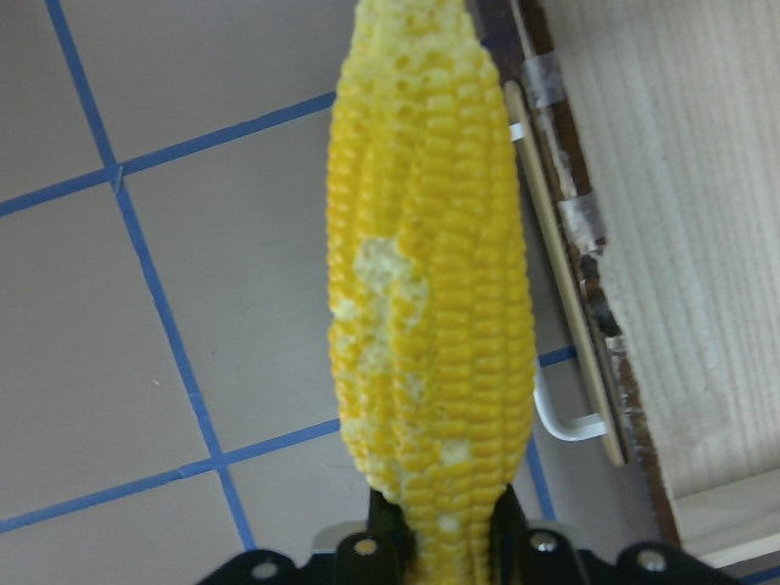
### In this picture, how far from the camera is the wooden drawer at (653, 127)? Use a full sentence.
The z-distance from the camera to the wooden drawer at (653, 127) is 30.3 centimeters.

